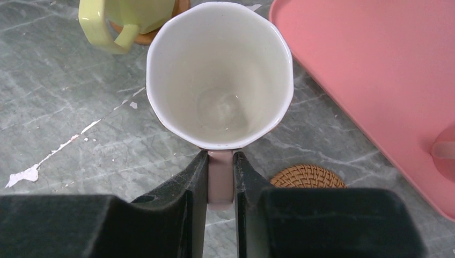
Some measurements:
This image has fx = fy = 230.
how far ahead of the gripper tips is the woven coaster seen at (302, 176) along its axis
About 3.5 cm.
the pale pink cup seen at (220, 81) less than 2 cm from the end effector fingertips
no
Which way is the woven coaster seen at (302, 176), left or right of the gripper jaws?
Confirmed: right.
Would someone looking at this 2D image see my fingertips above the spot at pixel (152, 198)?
Yes.
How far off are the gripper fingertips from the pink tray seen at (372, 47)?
Close to 21.9 cm.
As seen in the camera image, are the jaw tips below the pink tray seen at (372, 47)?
Yes.
